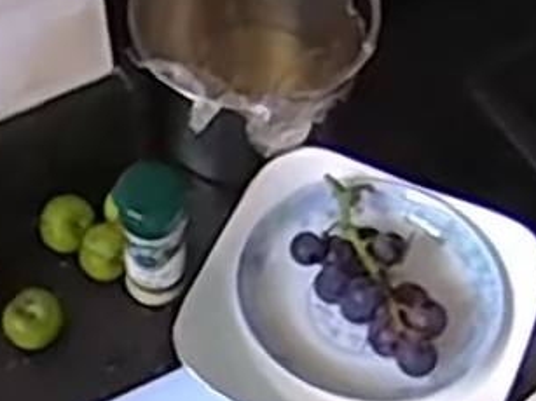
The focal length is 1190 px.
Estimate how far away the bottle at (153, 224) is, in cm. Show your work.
Opposite edges: (145, 160), (156, 307)
Actual size ≈ 8.9 cm
Size in the image = √((156 - 145)² + (307 - 160)²) = 147 px
Distance = focal length × actual size / size in the image = 1190 × 8.9 / 147 = 72.0 cm
